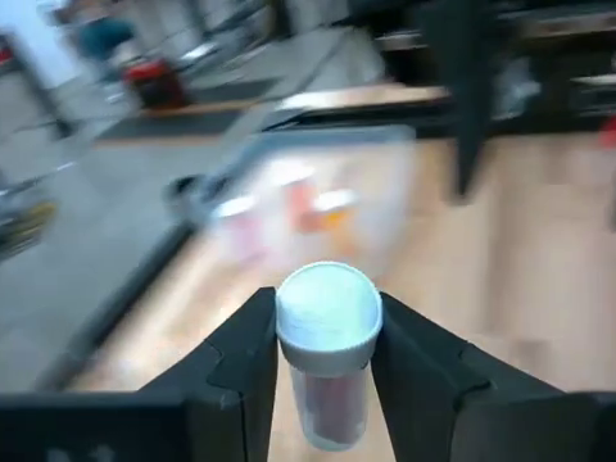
Q1. Distance of the tiny medicine bottle located at (329, 336) from the lens?
A1. around 3.5 inches

Q2. How much greater is the camera distance to the point at (229, 123) than to the point at (36, 234)?
A2. around 19.6 inches

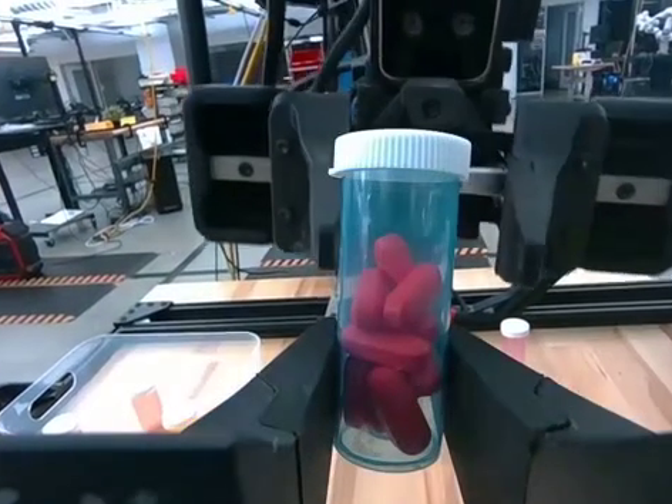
Q3. Distance of the point at (664, 288) from the lens?
A3. around 21.7 inches

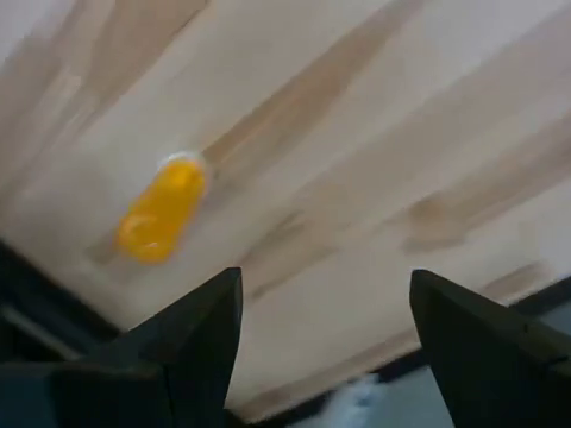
Q4. Distance of the point at (308, 200) from the lens?
A4. around 8.3 inches

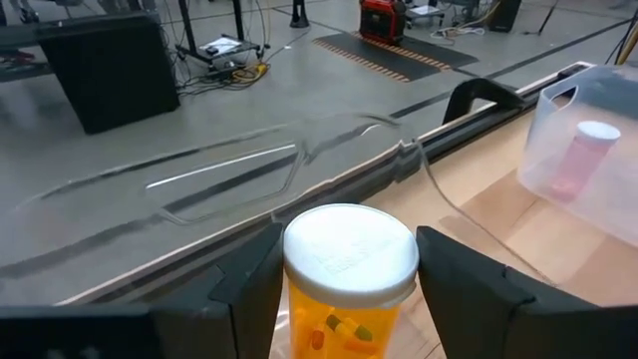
Q5. Distance of the point at (585, 21) from the lens?
A5. around 153.0 inches

